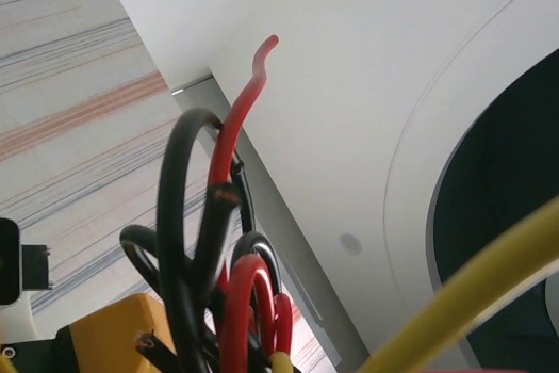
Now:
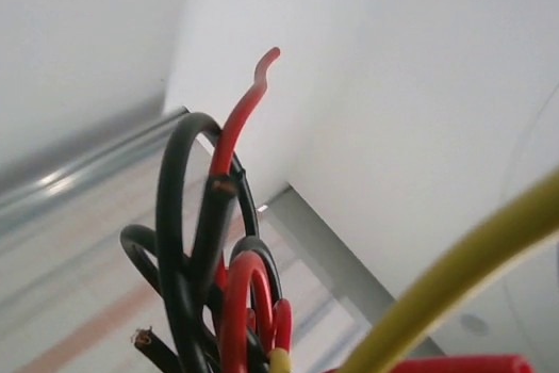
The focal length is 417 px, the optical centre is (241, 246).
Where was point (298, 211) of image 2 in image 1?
[214, 104]
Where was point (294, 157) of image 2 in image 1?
[219, 42]
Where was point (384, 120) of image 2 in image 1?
[317, 23]
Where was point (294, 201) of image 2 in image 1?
[212, 93]
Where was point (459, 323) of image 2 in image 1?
[338, 241]
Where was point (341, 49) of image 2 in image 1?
out of view
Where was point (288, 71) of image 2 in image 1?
out of view
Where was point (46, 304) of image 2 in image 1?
out of view
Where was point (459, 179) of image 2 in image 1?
[371, 103]
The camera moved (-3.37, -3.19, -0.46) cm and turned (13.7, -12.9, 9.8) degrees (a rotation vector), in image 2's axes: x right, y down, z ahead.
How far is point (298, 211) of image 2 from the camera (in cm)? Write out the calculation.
In image 1: (214, 104)
Lens distortion: small
Without the rotation = (214, 104) rotated by (-13.7, 12.9, -9.8) degrees = (293, 207)
Disparity in x = 293 − 298 = -5 px, too small to triangulate
Estimated depth ≈ 253.6 cm
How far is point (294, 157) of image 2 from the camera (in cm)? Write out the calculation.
In image 1: (219, 42)
Lens distortion: small
Without the rotation = (219, 42) rotated by (-13.7, 12.9, -9.8) degrees = (288, 152)
Disparity in x = 288 − 294 = -6 px, too small to triangulate
Estimated depth ≈ 211.3 cm
